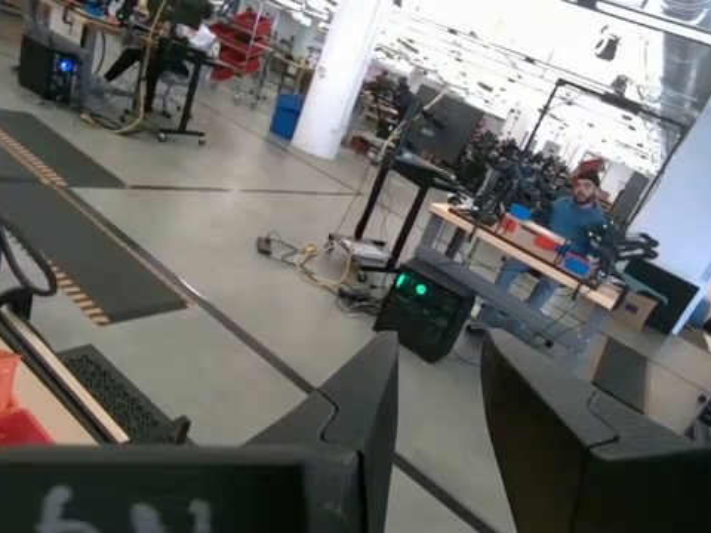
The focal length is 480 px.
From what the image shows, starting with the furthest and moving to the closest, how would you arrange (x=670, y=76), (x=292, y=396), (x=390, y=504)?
(x=670, y=76), (x=292, y=396), (x=390, y=504)

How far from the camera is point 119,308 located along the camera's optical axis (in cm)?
246.1

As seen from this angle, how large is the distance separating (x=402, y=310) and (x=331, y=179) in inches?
129.27

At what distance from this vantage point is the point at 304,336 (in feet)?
9.289

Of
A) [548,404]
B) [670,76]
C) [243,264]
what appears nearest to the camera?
[548,404]

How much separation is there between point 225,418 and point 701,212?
16.334 ft

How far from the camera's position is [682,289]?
189.64 inches

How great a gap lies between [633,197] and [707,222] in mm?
1128

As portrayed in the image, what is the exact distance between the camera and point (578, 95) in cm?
446.8

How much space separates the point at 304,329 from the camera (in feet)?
9.520

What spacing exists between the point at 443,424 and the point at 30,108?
4.749 metres

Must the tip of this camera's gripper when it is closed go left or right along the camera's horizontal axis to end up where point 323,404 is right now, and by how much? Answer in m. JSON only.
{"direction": "left", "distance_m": 0.024}

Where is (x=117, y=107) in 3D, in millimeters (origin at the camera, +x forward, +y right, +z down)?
(5516, -2614, -1759)

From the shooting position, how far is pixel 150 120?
18.065ft

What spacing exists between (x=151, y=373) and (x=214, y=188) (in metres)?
2.768

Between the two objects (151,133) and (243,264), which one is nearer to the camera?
(243,264)

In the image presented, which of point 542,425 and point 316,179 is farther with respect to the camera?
point 316,179

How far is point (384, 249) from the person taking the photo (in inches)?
162.01

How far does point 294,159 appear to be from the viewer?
20.829 ft

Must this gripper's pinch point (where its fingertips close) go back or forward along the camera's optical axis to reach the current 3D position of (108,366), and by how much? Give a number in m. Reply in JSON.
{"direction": "forward", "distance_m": 1.084}

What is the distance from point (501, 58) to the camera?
5.083 metres

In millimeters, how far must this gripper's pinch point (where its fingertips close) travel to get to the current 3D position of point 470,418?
2723

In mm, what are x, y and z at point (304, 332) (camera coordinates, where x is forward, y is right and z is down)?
(2866, -294, 390)

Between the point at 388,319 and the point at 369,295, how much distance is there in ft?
1.210

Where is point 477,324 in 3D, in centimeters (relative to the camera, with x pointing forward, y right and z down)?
(363.5, 94.5, 45.1)

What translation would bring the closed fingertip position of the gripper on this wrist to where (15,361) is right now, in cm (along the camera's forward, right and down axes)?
(48.2, -41.6, 9.3)
